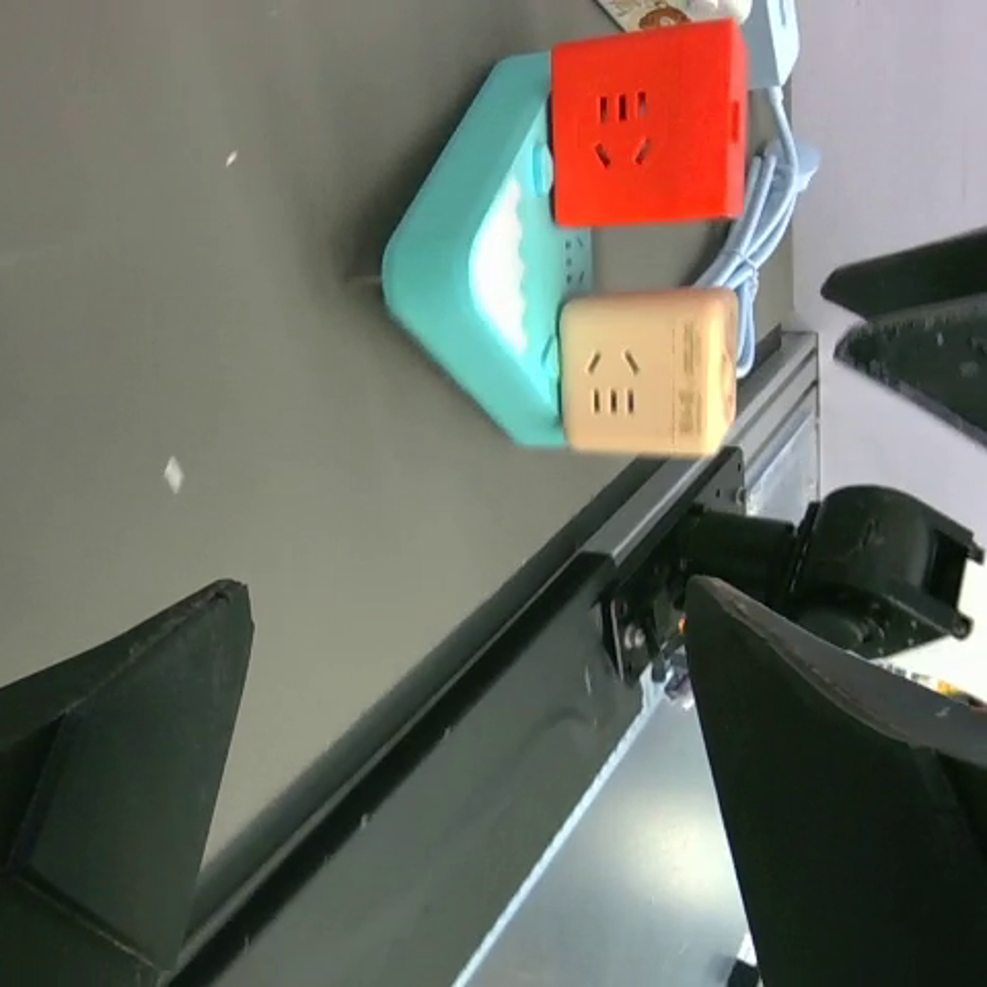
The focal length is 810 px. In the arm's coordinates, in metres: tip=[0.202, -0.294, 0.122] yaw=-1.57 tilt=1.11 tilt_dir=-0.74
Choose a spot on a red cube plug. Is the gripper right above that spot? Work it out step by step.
Red cube plug: at (646, 112)
Spot straight below the gripper: (142, 534)
Offset right in the picture ≈ 0.146 m
Offset up in the picture ≈ 0.128 m
Picture right, in the arm's axes = (cos(yaw), sin(yaw)) = (cos(-1.57), sin(-1.57)) = (0.001, -1.000)
Picture up, in the arm's axes = (-sin(yaw), cos(yaw)) = (1.000, 0.001)
Move = offset right × picture right + offset up × picture up = 0.146 × (0.001, -1.000) + 0.128 × (1.000, 0.001) = (0.128, -0.146) m
New position = tip + move = (0.202, -0.294) + (0.128, -0.146) = (0.330, -0.440) m
Length of the move = √(0.128² + (-0.146)²) = 0.194 m
Lined up (within 0.02 m)? 0.194 ≥ 0.02, so no
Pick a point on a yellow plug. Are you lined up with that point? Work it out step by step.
Yellow plug: at (646, 360)
Spot straight below the gripper: (142, 534)
Offset right in the picture ≈ 0.154 m
Offset up in the picture ≈ 0.046 m
Picture right, in the arm's axes = (cos(yaw), sin(yaw)) = (cos(-1.57), sin(-1.57)) = (0.001, -1.000)
Picture up, in the arm's axes = (-sin(yaw), cos(yaw)) = (1.000, 0.001)
Move = offset right × picture right + offset up × picture up = 0.154 × (0.001, -1.000) + 0.046 × (1.000, 0.001) = (0.046, -0.154) m
New position = tip + move = (0.202, -0.294) + (0.046, -0.154) = (0.248, -0.448) m
Length of the move = √(0.046² + (-0.154)²) = 0.161 m
Lined up (within 0.02 m)? 0.161 ≥ 0.02, so no
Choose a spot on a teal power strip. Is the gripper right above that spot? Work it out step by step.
Teal power strip: at (482, 272)
Spot straight below the gripper: (142, 534)
Offset right in the picture ≈ 0.086 m
Offset up in the picture ≈ 0.072 m
Picture right, in the arm's axes = (cos(yaw), sin(yaw)) = (cos(-1.57), sin(-1.57)) = (0.001, -1.000)
Picture up, in the arm's axes = (-sin(yaw), cos(yaw)) = (1.000, 0.001)
Move = offset right × picture right + offset up × picture up = 0.086 × (0.001, -1.000) + 0.072 × (1.000, 0.001) = (0.072, -0.086) m
New position = tip + move = (0.202, -0.294) + (0.072, -0.086) = (0.274, -0.380) m
Length of the move = √(0.072² + (-0.086)²) = 0.112 m
Lined up (within 0.02 m)? 0.112 ≥ 0.02, so no
